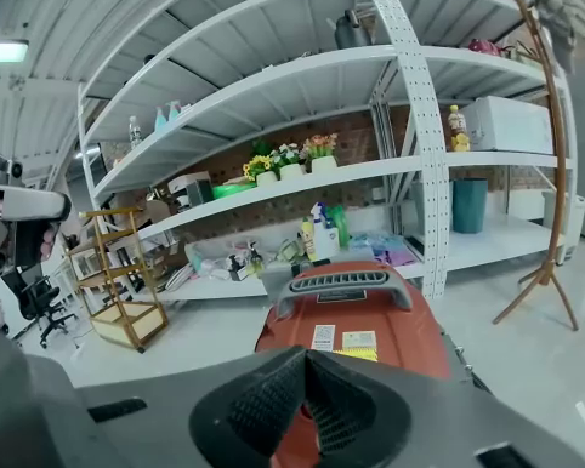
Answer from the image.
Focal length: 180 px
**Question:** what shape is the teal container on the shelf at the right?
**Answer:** it's roughly a cylinder.

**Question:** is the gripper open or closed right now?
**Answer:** it looks closed, or nearly so

**Question:** Please tell me whether the teal bin at (471, 205) or pixel (437, 129) is farther from the camera.
**Answer:** the teal bin at (471, 205)

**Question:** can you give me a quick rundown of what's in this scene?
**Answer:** it's a bright room with long white metal shelves against a brick wall, holding potted flowers, bottles and other household items. a red and grey machine or case sits in front of the camera, with a wooden cart off to the left and a wooden stand on the right.

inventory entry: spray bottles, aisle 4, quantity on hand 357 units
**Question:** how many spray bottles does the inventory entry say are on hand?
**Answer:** the entry lists 357 units on hand.

